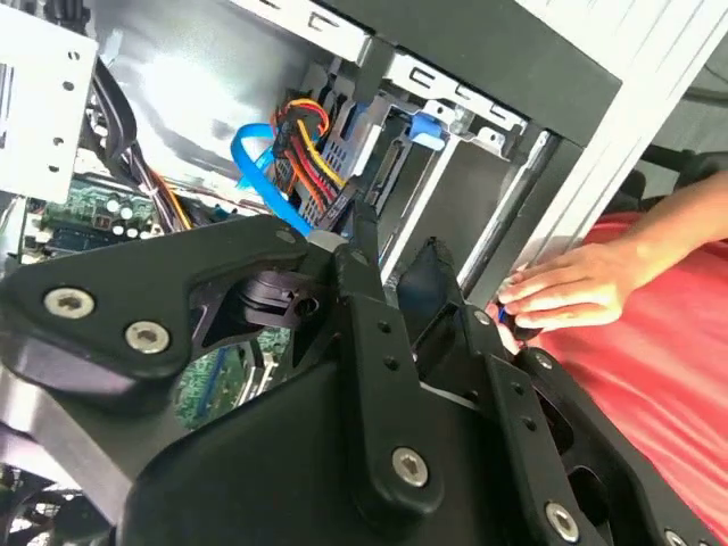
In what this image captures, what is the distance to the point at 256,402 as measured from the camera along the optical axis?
0.07 metres

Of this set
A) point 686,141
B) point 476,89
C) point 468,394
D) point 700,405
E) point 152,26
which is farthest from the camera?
point 686,141

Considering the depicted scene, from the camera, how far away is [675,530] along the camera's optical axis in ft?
0.25

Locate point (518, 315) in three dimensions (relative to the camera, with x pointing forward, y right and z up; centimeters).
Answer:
(50.0, 17.4, -5.0)

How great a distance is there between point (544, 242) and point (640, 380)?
32.4cm

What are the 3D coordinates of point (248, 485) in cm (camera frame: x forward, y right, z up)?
(5.8, -1.5, -2.8)

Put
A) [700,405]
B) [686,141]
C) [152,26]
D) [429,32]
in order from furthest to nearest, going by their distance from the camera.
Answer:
[686,141] → [700,405] → [152,26] → [429,32]

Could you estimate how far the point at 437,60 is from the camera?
7.27 inches

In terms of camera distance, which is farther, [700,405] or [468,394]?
[700,405]

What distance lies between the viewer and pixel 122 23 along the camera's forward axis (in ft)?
0.92

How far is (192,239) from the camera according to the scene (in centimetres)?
9.2

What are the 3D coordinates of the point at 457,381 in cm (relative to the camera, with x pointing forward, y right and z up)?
(10.6, 2.2, -2.6)

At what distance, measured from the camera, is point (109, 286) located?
2.80 inches

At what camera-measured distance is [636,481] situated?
85mm

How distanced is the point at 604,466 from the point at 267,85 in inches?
12.54

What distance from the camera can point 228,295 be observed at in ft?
0.33

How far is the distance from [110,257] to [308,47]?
0.30 metres

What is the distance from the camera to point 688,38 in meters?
0.45

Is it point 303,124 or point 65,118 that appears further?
point 303,124

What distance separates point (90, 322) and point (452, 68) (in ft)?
0.57

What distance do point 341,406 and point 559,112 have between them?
0.20 metres

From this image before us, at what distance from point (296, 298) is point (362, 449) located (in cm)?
5.7

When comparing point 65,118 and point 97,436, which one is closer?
point 97,436
